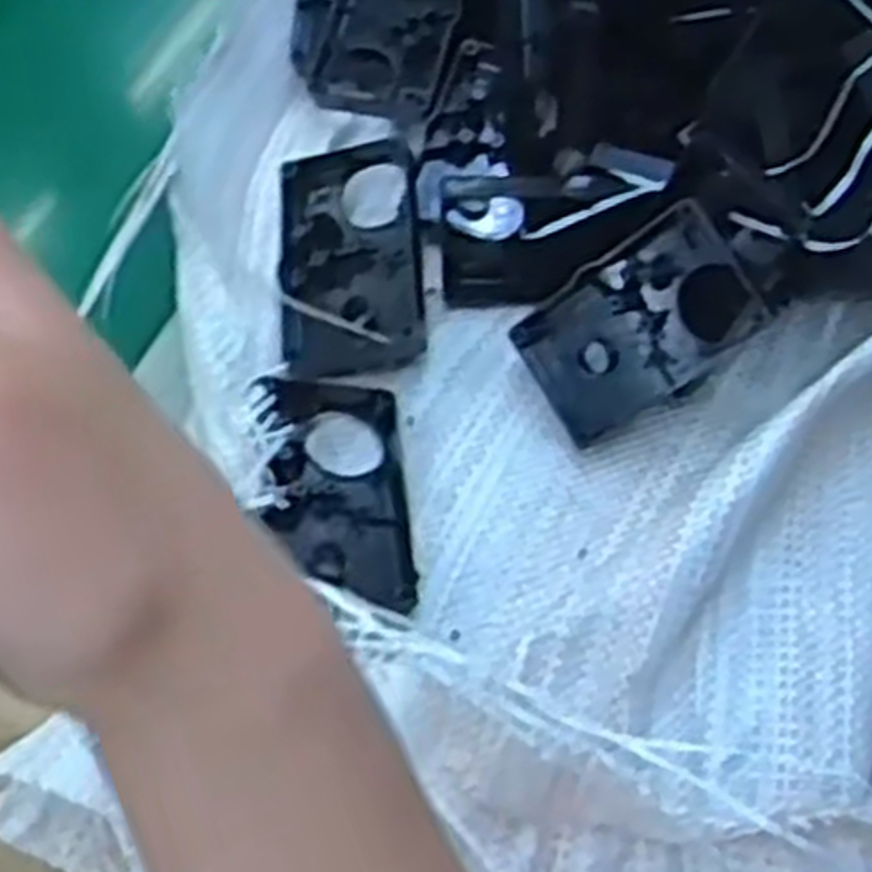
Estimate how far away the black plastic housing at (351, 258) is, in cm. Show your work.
Edge pixels: (345, 147), (358, 375)
Actual size ≈ 10.2 cm
Size in pixels = √((358 - 345)² + (375 - 147)²) = 228 px
Focal length ≈ 1320 px
Distance = focal length × actual size / size in pixels = 1320 × 10.2 / 228 = 59.1 cm
